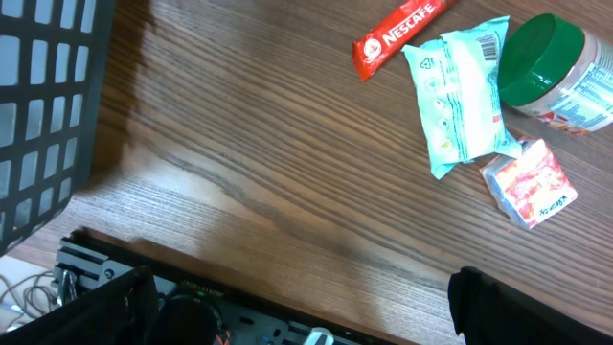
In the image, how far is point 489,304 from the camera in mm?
78

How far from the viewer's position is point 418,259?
33.4cm

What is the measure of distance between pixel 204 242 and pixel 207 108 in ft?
0.46

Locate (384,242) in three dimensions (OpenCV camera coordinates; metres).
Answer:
(0.082, 0.074, 0.329)

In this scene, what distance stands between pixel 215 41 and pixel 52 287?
0.32 metres

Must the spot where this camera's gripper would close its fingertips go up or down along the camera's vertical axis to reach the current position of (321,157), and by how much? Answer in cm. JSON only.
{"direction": "up", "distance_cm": 4.9}

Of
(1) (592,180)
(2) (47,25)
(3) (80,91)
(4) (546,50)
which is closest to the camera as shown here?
(2) (47,25)

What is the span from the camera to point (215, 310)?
30.5cm

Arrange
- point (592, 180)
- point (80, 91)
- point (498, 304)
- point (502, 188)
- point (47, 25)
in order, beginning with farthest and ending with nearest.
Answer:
point (592, 180), point (502, 188), point (80, 91), point (47, 25), point (498, 304)

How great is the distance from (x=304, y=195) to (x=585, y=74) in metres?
0.24

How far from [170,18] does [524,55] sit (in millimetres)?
291

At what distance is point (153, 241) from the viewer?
0.33 metres

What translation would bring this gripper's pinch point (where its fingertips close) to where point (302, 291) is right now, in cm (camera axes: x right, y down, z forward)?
(-0.5, 9.9, 25.1)

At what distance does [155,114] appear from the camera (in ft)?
0.96

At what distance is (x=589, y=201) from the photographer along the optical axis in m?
0.31

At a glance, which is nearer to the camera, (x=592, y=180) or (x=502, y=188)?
(x=502, y=188)

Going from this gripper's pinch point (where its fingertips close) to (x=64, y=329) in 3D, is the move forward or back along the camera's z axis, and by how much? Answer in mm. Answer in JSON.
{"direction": "back", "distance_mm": 35}

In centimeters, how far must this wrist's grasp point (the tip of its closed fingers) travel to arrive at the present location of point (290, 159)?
21.5

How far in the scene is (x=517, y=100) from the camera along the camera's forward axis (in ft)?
0.79

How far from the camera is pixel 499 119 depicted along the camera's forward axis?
0.25m

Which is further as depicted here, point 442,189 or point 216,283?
point 216,283

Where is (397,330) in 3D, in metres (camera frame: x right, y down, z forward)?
(0.105, 0.183, 0.359)

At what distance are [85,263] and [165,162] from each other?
134 millimetres

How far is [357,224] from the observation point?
0.32 m

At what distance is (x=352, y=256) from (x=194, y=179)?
183 mm

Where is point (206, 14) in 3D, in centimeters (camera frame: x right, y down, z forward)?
(-8.8, -13.8, 27.0)

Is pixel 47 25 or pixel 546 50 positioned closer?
pixel 47 25
